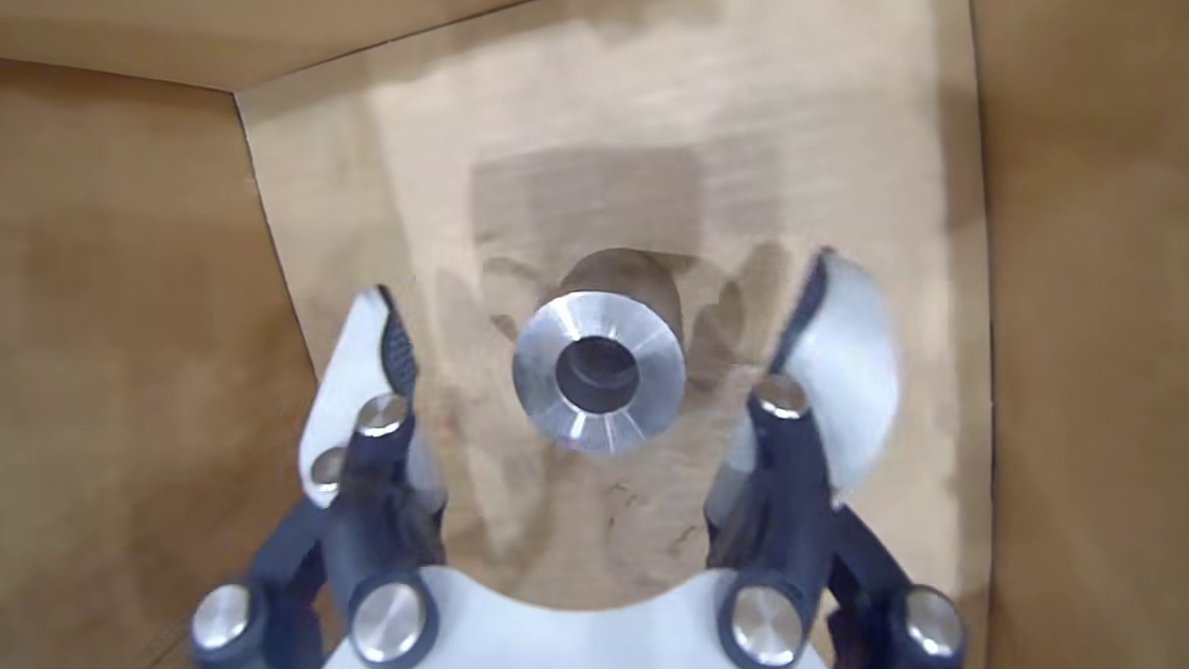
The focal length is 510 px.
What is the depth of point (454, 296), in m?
0.16
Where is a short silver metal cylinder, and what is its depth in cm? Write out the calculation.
Position in the image: (601, 372)
Edges: (514, 359), (680, 346)
Span in the image = sqrt((680 - 514)^2 + (359 - 346)^2) = 167 px
Physical span ≈ 3.6 cm
Depth = focal length * physical span / span in the image = 510 * 3.6 / 167 = 11.0 cm
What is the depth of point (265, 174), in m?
0.16
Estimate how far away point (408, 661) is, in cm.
5.4
